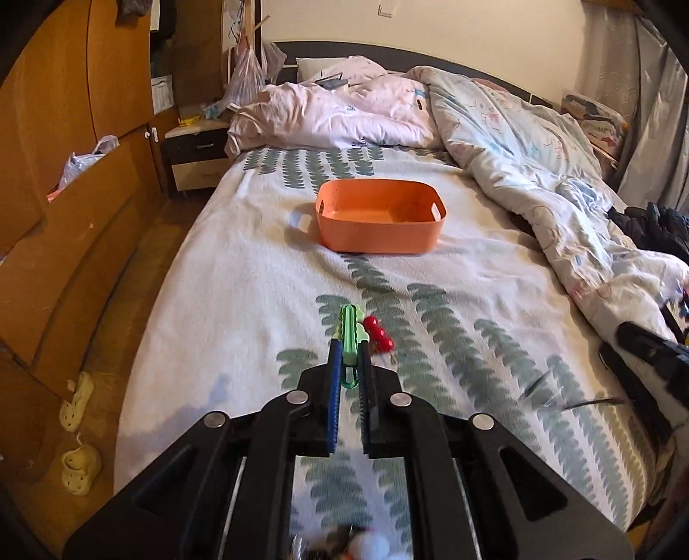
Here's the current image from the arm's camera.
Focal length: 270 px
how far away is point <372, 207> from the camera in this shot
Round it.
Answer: 0.49 m
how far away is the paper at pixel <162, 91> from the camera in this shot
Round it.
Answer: 0.97 m
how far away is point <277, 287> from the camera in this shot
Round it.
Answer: 0.34 m
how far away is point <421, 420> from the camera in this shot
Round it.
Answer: 0.06 m
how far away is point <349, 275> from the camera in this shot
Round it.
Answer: 0.36 m
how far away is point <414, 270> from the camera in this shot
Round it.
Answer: 0.38 m
